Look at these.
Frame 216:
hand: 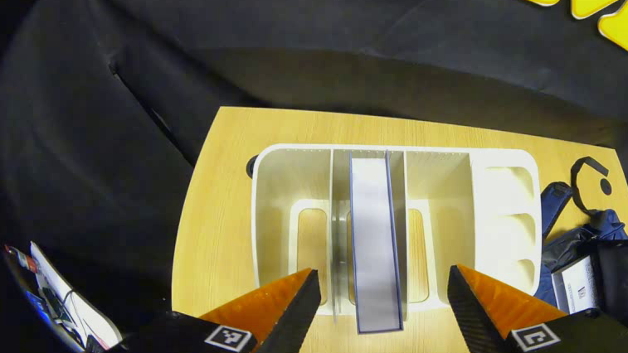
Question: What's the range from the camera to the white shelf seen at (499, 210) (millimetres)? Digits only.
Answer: 237

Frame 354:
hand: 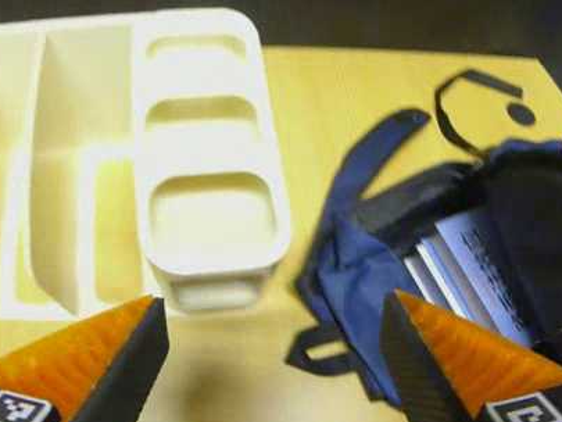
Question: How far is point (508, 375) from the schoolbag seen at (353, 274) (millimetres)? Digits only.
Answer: 282

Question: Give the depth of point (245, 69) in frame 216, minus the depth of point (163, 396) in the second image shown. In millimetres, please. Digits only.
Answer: 135

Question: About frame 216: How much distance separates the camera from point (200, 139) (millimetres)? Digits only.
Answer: 769

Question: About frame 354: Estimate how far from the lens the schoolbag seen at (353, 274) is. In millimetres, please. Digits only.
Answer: 379

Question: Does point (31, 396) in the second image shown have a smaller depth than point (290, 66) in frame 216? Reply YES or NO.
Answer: YES

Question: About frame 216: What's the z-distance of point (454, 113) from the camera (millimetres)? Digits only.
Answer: 445

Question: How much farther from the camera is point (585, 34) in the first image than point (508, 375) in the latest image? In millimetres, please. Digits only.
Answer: 67

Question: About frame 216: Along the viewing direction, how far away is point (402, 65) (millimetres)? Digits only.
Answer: 361

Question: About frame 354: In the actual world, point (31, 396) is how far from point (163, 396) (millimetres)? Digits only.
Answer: 266

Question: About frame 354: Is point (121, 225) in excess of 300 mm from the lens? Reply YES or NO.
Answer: YES

